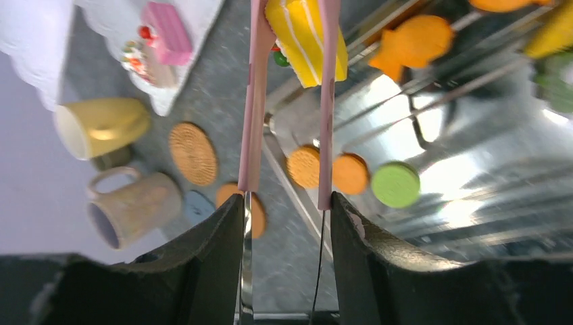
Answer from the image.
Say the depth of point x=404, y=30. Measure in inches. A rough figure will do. 8 inches.
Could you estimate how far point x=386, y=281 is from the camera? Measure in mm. 60 millimeters.
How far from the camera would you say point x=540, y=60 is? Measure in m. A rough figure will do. 0.19 meters.
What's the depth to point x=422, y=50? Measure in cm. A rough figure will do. 21 centimeters.
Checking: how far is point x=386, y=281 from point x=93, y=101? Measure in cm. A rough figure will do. 48 centimeters.
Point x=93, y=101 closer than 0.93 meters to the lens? Yes.
